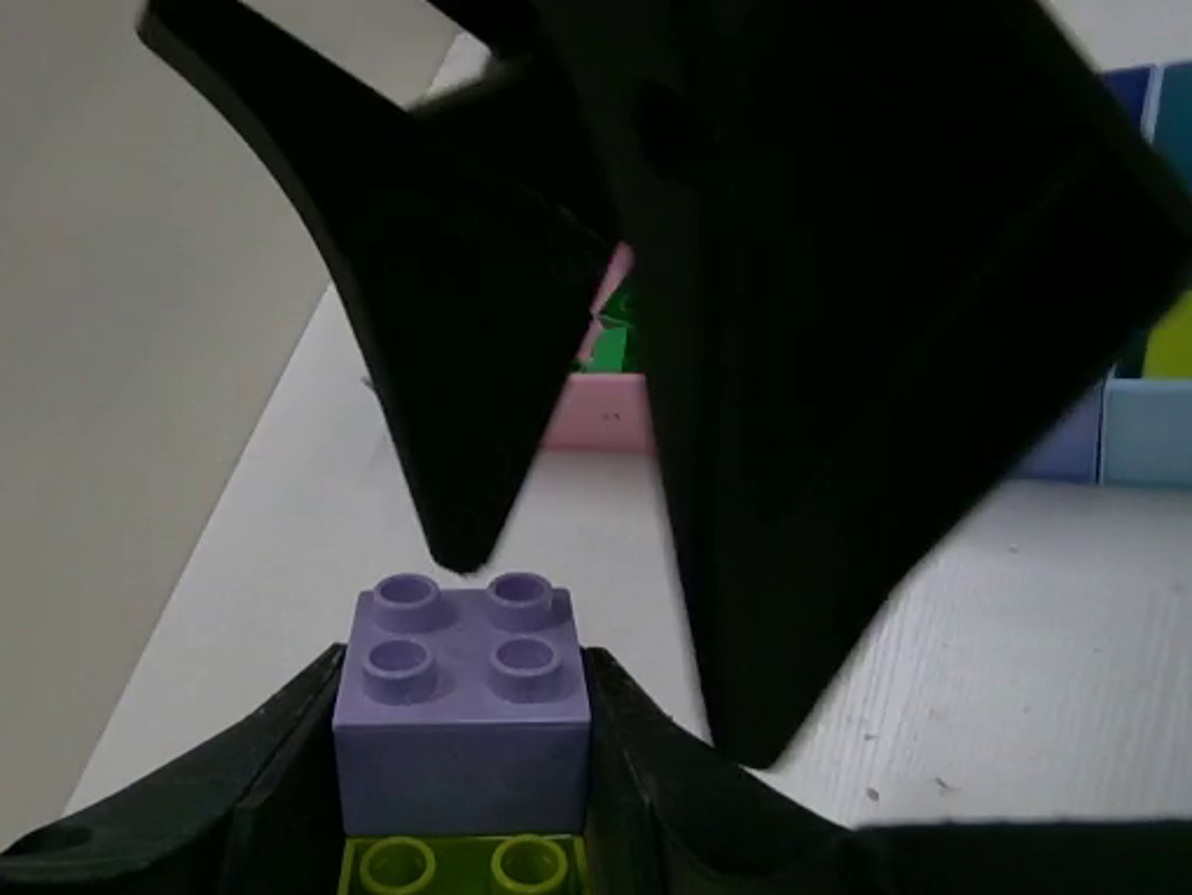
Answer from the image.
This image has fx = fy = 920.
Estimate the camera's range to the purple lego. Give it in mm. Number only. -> 114
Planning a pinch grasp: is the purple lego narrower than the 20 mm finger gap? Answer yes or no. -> no
